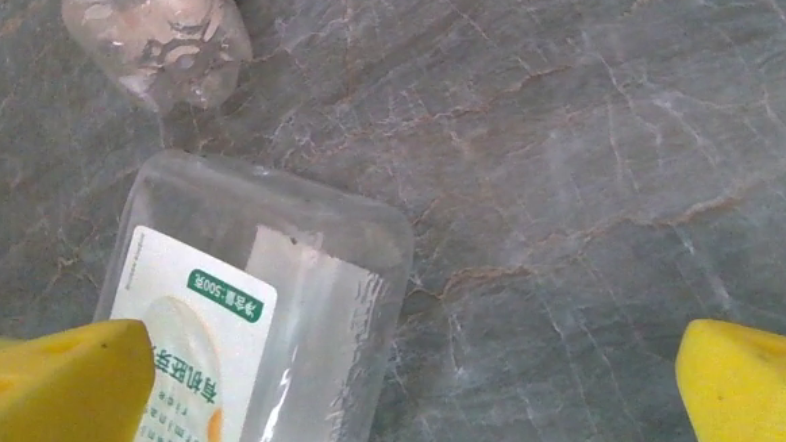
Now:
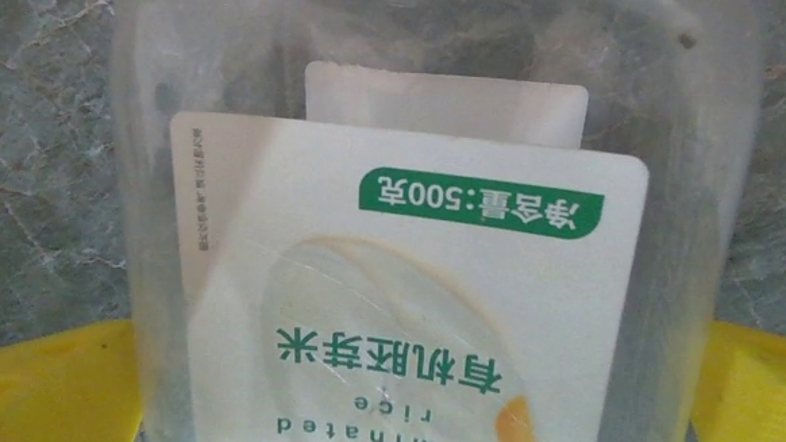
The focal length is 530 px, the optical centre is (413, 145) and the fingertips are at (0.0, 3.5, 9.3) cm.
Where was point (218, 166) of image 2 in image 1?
[144, 252]
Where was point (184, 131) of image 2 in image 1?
[138, 233]
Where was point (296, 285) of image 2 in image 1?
[155, 319]
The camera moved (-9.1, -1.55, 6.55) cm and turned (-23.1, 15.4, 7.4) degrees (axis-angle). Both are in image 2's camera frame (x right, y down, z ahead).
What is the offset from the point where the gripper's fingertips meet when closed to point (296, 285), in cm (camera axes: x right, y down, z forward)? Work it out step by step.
In image 1: (155, 319)
Lens distortion: small
Corrected for the turn = (155, 319) rotated by (23.1, -15.4, -7.4) degrees = (-12, 154)
Parallax in x = -12 - 296 = -308 px
Pixels from centre = -12 - 413 = -425 px
Depth = (focal length · move right - pixels from centre · move ahead) / parallax = (530 · (-9.1) - (-425) · 6.55) / (-308) = (-4823 - (-2783.75)) / (-308) = -2039.25 / (-308) = 6.6 cm
Right of the camera = (x - centre x) · depth / focal length = (296 - 413) · 6.6 / 530 = -1.5 cm
Down from the camera = (y - centre y) · depth / focal length = (285 - 145) · 6.6 / 530 = 1.7 cm
Offset = (right, down, depth) - fingertips = (-1.5, 1.7, 6.6) - (0.0, 3.5, 9.3) = (-1.5, -1.8, -2.7) cm
Between the fingers? no
